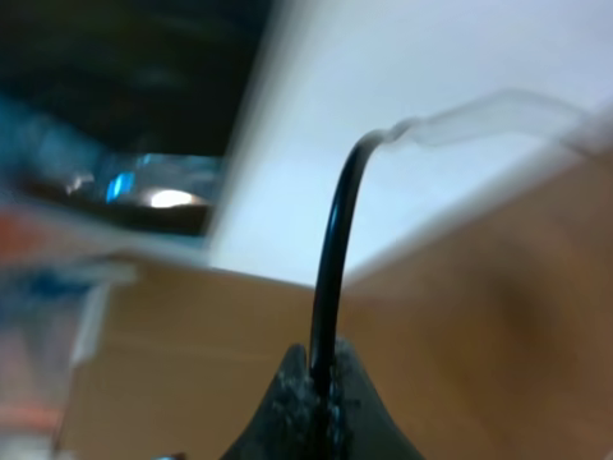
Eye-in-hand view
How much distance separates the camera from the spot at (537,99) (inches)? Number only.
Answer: 17.7
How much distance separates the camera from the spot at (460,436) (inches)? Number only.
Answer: 24.0
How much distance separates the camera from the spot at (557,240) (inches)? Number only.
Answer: 21.0
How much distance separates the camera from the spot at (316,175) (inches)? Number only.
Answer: 26.3
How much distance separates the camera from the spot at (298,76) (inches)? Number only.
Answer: 19.1
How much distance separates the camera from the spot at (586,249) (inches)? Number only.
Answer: 19.3
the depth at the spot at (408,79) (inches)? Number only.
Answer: 17.9
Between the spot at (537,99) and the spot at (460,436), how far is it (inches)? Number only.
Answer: 18.8
